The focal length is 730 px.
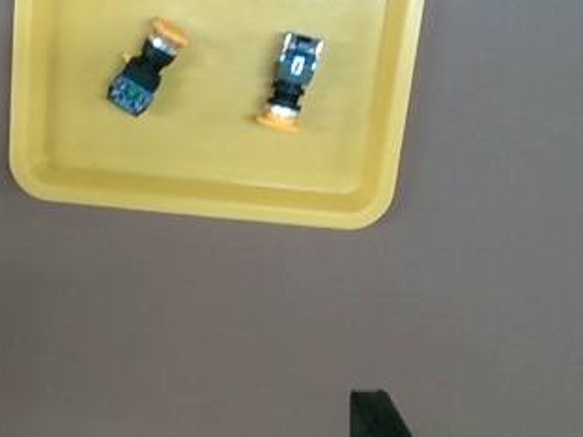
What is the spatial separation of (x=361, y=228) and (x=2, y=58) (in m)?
0.353

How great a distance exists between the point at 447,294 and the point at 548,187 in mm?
130

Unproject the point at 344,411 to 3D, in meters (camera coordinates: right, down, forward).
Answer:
(0.048, 0.184, 0.732)

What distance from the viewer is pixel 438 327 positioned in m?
0.710

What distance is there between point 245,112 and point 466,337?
11.62 inches

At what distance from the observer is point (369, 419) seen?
0.143m

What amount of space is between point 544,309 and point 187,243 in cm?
33.3

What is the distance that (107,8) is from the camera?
0.590m

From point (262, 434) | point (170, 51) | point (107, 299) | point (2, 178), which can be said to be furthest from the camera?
point (262, 434)

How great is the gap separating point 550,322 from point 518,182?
14.1 cm

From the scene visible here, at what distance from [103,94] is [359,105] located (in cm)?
22.4

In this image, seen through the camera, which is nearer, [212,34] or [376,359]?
[212,34]

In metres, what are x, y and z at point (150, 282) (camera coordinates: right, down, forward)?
(-0.132, 0.060, 0.672)

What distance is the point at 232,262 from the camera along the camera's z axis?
2.204 feet

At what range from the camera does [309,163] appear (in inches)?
25.65

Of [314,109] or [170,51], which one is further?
[314,109]

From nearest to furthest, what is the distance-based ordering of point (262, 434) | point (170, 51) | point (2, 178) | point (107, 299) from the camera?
point (170, 51)
point (2, 178)
point (107, 299)
point (262, 434)

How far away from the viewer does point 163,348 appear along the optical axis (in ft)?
2.277

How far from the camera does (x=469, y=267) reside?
0.693 m

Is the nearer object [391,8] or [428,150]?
[391,8]

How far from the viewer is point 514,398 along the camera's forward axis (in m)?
0.741

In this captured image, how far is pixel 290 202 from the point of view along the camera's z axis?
2.113 feet

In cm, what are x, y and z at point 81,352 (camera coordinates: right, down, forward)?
(-20.2, 12.8, 68.8)
